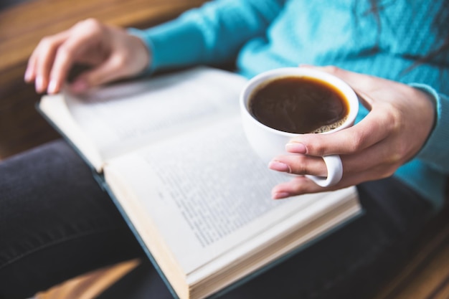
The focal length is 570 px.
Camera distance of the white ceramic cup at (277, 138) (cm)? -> I'd estimate 43.6cm.
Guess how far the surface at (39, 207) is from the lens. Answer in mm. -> 551mm.
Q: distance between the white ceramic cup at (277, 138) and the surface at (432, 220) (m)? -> Estimated: 0.288m.
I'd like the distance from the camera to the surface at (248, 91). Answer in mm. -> It's 478mm away.
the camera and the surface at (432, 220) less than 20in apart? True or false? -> false
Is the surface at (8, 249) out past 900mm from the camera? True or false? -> false
